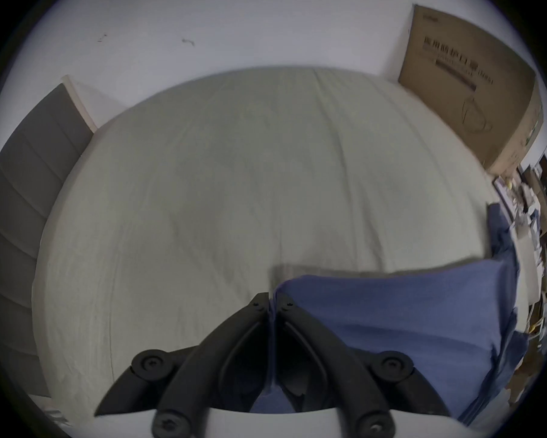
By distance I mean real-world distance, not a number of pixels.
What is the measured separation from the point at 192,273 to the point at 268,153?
0.581 feet

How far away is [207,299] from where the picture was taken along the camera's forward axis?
14.1 centimetres

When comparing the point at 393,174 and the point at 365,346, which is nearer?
the point at 365,346

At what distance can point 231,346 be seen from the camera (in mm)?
55

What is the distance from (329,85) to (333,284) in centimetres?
50.6

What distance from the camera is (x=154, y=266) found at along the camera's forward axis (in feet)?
0.513

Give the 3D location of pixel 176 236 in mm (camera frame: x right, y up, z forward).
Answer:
(-109, -19, 173)

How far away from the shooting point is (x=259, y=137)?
0.247m

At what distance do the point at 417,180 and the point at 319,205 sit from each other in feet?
0.582

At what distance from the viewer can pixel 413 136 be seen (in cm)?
26.0

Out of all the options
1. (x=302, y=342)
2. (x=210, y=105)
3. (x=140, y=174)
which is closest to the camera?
(x=302, y=342)

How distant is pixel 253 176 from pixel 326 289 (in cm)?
15.1

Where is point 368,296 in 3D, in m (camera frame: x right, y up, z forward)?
(0.085, -0.070, 0.128)

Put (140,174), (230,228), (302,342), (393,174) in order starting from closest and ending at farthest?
(302,342), (230,228), (393,174), (140,174)

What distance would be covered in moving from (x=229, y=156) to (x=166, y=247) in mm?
146

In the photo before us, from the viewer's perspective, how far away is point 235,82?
1.370ft

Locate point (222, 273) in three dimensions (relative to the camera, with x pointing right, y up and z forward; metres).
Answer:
(-0.049, -0.052, 0.153)

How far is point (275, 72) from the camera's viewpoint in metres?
0.451

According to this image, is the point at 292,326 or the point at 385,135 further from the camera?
the point at 385,135

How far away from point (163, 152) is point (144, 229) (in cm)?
15.4

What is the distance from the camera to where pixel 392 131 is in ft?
0.855

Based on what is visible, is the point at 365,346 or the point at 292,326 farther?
the point at 365,346

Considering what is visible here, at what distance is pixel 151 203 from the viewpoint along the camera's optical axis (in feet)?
0.651
